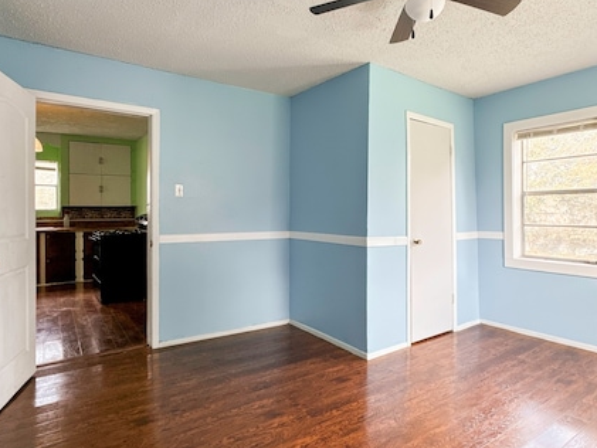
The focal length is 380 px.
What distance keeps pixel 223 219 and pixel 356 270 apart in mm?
1430

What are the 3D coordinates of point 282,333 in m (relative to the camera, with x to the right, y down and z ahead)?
(-0.13, 1.07, 3.83)

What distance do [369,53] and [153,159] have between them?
2.04m

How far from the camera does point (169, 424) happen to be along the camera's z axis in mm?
2284

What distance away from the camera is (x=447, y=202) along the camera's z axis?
3672 mm

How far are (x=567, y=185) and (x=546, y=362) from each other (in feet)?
5.23

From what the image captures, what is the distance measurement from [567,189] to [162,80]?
12.4 feet

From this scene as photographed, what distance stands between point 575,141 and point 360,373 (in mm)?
2777

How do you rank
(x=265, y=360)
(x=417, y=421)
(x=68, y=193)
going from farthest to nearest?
(x=68, y=193)
(x=265, y=360)
(x=417, y=421)

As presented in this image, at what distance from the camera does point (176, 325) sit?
11.9 ft

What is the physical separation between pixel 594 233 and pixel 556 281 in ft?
1.76

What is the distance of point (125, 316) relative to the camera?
460 centimetres

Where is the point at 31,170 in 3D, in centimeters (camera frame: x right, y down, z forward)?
(-186, -38, 299)

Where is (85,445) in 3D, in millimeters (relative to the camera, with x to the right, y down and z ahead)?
(-1054, 1121, 2116)

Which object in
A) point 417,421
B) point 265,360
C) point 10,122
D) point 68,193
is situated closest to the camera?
point 417,421

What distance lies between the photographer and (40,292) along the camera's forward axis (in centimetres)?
602

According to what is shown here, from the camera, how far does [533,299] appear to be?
3.43 meters

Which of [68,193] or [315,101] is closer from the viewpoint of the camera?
[315,101]

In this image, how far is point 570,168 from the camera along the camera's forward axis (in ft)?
10.5

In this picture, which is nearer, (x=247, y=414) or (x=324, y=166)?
(x=247, y=414)

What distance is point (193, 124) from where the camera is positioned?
12.1 feet

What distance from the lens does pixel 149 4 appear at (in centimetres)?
242

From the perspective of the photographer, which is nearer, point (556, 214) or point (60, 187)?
point (556, 214)
